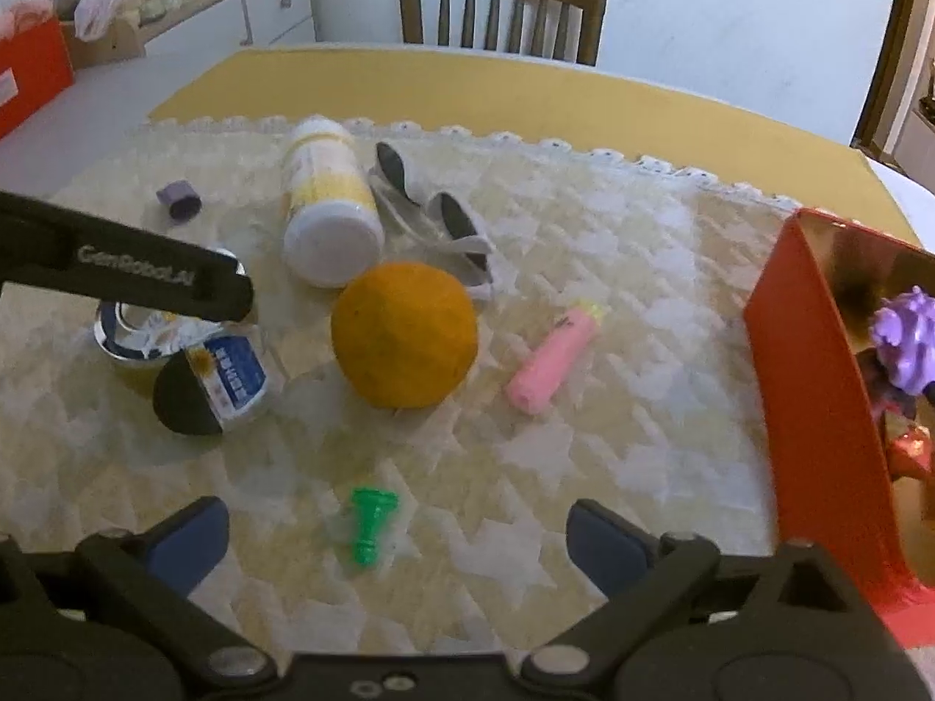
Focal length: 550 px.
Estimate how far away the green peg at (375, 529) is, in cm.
18.6
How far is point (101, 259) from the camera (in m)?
0.116
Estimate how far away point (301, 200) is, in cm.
22.8
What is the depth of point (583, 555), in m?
0.118
